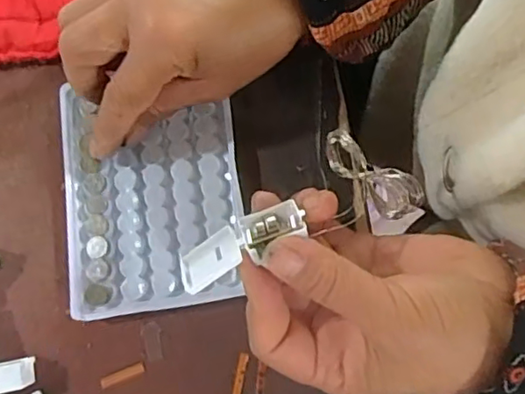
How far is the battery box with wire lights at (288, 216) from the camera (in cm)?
24.7
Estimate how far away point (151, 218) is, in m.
0.307
